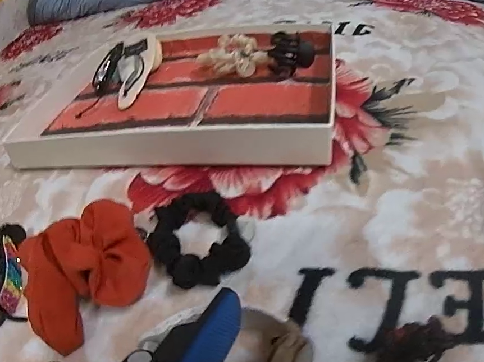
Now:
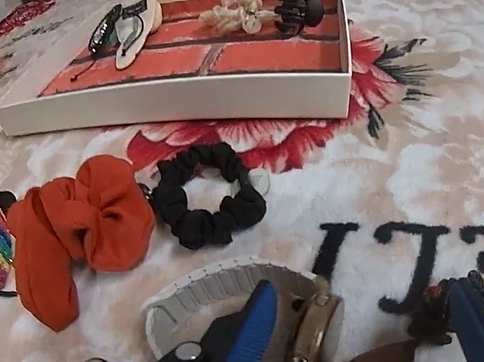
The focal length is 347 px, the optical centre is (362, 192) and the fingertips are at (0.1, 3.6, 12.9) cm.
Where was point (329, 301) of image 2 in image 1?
[297, 342]
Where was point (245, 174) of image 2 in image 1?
[233, 221]
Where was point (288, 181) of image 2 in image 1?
[273, 227]
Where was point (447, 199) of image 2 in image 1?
[420, 245]
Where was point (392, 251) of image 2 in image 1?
[364, 296]
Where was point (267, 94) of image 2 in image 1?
[255, 144]
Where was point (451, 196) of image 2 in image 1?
[424, 242]
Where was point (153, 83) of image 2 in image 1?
[150, 131]
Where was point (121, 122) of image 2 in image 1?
[122, 163]
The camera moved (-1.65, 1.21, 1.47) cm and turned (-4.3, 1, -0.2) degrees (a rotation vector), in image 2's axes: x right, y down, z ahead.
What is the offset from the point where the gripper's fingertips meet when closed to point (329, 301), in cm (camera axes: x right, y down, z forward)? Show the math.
In image 1: (297, 342)
Lens distortion: too large to triangulate
Estimated depth ≈ 11.1 cm
Right of the camera = (x - centre x) · depth / focal length = (329 - 362) · 11.1 / 347 = -1.1 cm
Down from the camera = (y - centre y) · depth / focal length = (301 - 192) · 11.1 / 347 = 3.5 cm
Offset = (right, down, depth) - fingertips = (-1.1, 3.5, 11.1) - (0.1, 3.6, 12.9) = (-1.2, -0.1, -1.8) cm
Would the fingertips close on that exact spot? yes
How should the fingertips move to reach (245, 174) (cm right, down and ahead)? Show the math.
In image 1: (233, 221)
Lens distortion: too large to triangulate
Estimated depth ≈ 18.0 cm
Right of the camera ≈ -6.3 cm
Down from the camera ≈ -1.0 cm
Offset = (right, down, depth) - fingertips = (-6.3, -1.0, 18.0) - (0.1, 3.6, 12.9) = (-6.4, -4.6, 5.1) cm
Would the fingertips close on that exact spot? no
